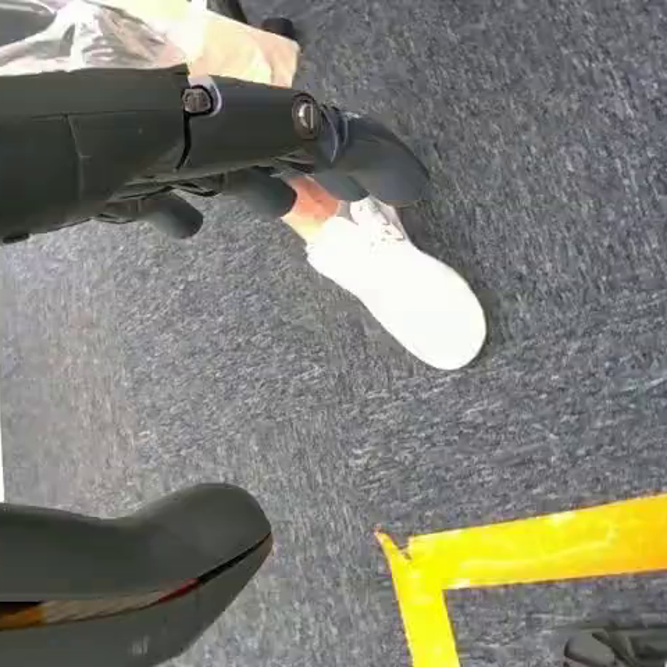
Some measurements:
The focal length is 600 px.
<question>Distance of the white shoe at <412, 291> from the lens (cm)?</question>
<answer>63.3</answer>
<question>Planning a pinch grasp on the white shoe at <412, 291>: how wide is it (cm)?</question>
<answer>8.8</answer>
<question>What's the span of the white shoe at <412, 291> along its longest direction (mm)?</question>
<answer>211</answer>
